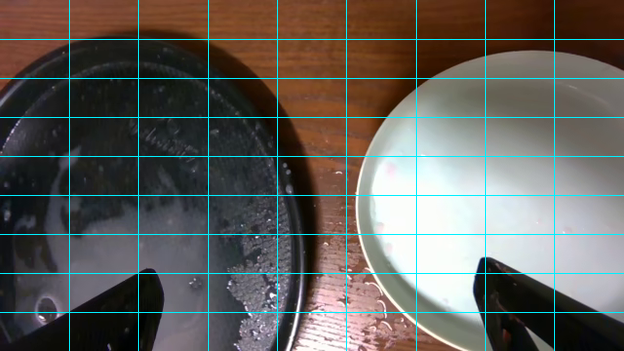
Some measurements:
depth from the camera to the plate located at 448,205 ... 8.5 inches.
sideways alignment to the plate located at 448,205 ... Right: 3.7 inches.
